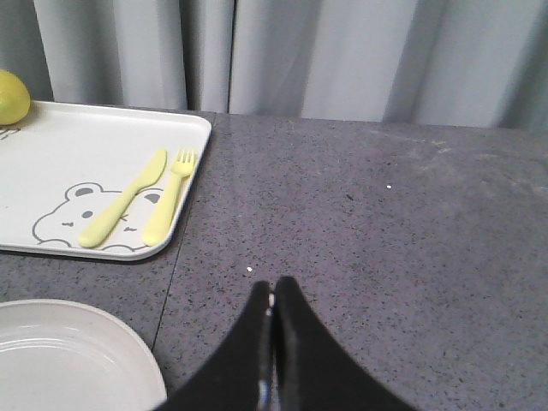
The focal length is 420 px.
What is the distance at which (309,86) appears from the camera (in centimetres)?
62.8

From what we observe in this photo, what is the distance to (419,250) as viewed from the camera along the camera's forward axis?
1.323ft

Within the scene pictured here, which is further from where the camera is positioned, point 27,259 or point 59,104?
point 59,104

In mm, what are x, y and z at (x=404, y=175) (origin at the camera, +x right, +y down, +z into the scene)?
(160, -23, 507)

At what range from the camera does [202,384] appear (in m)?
0.068

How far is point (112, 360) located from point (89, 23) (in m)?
0.467

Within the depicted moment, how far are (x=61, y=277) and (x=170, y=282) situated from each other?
8.8 cm

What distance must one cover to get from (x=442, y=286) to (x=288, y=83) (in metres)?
0.376

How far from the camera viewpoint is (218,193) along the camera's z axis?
45.2cm

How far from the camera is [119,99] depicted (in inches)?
24.80

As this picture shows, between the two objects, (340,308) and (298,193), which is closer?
(340,308)

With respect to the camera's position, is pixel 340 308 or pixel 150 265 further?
pixel 150 265

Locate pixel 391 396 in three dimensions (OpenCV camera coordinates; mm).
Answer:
(18, 30, 63)

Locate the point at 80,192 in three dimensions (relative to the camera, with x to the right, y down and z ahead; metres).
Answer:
(-0.194, -0.003, 0.431)

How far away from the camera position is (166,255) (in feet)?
1.219

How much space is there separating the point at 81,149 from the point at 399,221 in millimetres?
368

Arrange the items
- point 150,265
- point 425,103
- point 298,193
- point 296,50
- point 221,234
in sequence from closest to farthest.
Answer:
point 150,265, point 221,234, point 298,193, point 296,50, point 425,103

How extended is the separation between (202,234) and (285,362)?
32.6 centimetres

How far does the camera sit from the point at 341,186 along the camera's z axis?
48.1 centimetres

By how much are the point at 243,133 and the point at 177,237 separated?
218mm

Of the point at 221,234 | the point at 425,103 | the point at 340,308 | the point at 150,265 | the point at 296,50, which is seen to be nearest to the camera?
the point at 340,308

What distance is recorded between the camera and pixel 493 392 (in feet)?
0.957

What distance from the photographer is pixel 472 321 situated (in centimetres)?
33.9
